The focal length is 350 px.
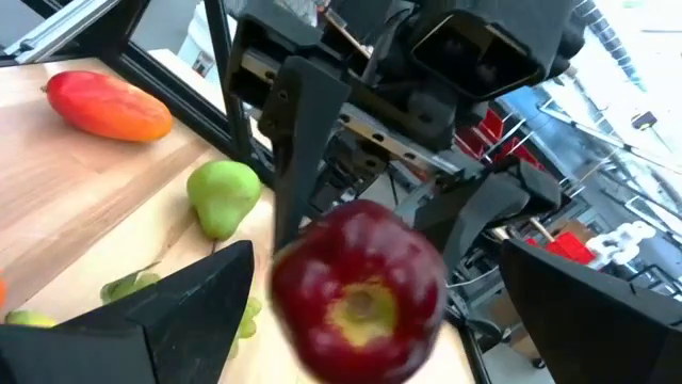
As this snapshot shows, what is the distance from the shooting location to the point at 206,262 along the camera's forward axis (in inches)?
3.40

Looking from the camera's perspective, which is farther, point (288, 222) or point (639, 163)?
point (639, 163)

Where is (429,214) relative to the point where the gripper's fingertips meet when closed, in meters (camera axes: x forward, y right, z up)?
(0.082, 0.038, 0.007)

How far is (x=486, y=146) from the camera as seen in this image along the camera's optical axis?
441.1cm

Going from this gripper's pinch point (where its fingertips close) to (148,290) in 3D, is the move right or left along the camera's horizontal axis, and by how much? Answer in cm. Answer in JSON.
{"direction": "left", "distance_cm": 5.1}

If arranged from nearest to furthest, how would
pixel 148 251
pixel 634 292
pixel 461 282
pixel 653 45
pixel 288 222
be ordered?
pixel 634 292
pixel 288 222
pixel 148 251
pixel 461 282
pixel 653 45

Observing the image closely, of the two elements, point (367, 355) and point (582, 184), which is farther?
point (582, 184)

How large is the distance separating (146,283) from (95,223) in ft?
0.356

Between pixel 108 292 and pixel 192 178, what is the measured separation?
7.15 inches

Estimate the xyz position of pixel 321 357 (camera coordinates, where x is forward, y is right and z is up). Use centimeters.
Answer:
(9.7, -0.6, -4.6)

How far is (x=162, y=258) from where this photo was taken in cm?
30.6

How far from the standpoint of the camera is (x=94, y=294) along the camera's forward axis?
0.245 meters

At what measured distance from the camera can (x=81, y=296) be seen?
0.782ft

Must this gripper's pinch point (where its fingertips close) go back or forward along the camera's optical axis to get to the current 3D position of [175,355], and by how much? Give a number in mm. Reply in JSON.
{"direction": "back", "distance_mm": 42}

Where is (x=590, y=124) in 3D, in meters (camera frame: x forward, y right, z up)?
(4.416, 3.219, 0.901)

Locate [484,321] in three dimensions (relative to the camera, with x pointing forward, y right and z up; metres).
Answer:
(0.635, 0.263, -0.237)

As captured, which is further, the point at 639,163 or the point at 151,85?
the point at 639,163

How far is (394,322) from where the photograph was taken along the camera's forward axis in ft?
0.325

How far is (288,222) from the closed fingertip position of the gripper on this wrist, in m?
0.041

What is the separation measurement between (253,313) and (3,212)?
191mm

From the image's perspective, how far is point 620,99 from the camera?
4170 mm

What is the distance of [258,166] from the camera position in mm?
510

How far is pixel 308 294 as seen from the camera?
9.6 centimetres

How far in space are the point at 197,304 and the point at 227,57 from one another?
1.453ft

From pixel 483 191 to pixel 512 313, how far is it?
12.051ft

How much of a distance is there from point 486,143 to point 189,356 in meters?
4.770

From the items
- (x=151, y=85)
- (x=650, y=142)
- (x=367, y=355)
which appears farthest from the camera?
(x=650, y=142)
